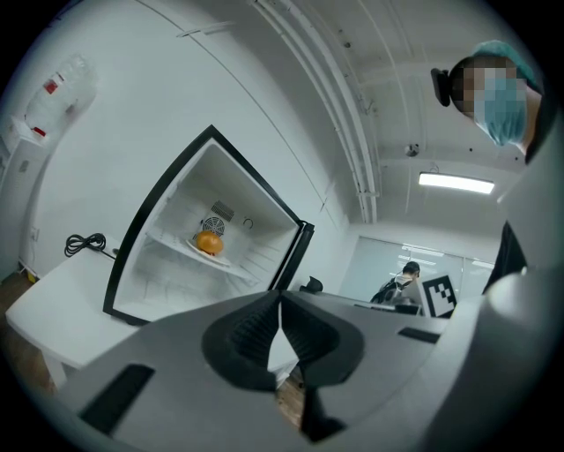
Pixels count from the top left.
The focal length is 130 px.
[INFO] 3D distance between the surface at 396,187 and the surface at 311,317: 3.6 m
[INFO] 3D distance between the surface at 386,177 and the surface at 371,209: 0.8 m
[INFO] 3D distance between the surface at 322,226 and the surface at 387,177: 2.0 m
